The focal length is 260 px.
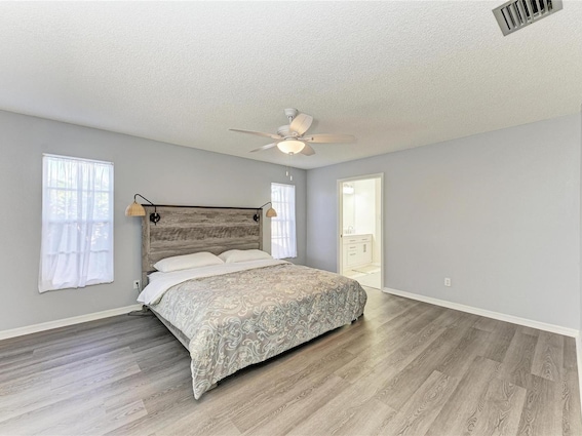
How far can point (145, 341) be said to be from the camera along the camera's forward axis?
9.36 feet

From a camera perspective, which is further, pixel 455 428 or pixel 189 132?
pixel 189 132

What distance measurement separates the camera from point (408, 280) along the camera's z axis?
4308 mm

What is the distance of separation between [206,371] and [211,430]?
1.27ft

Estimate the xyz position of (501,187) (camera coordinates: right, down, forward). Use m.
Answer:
(2.72, -0.40, 3.35)

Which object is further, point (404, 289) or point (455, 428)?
point (404, 289)

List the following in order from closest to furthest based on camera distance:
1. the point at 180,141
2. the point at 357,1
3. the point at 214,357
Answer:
1. the point at 357,1
2. the point at 214,357
3. the point at 180,141

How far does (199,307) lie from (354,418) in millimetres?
1495

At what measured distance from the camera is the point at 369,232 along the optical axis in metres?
7.51

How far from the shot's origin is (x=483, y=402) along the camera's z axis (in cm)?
187

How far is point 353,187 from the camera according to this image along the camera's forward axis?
25.3 feet

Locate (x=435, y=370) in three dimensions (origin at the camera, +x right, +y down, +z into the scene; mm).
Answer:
(1255, 1326, 2258)

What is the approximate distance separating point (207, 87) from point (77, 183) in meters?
2.24

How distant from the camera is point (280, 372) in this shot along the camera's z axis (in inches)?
89.6

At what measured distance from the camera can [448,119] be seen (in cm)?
303

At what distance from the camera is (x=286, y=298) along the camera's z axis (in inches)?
103

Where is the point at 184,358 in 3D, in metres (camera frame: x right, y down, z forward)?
(-1.01, 1.33, 2.51)

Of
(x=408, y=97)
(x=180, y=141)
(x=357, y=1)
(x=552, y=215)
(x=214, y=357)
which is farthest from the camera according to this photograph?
(x=180, y=141)

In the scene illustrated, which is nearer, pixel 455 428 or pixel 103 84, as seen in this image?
pixel 455 428

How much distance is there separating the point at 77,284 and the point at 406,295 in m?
4.66

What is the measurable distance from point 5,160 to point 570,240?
6.28 meters

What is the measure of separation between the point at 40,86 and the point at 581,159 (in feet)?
17.3

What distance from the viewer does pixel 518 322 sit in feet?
10.5
